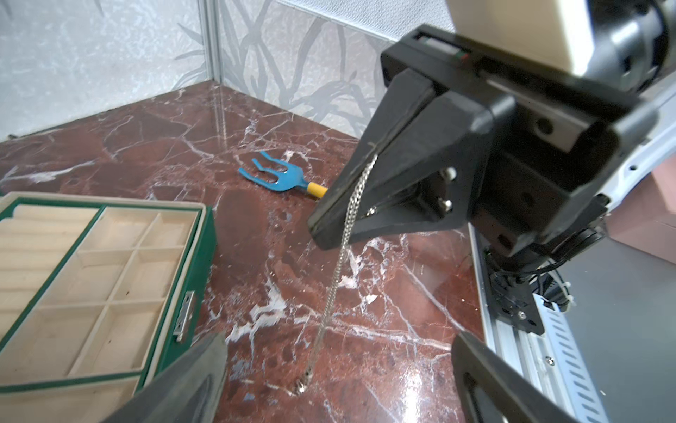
(1) How far left/right must the TCP travel to sit in line with the blue hand fork located at (x=282, y=177)? I need it in cm.
Solution: left 9.4 cm
(2) Would moving the gripper 50 cm in its pointing direction leave it still before the blue hand fork located at (x=282, y=177)? Return a boolean.
Solution: false
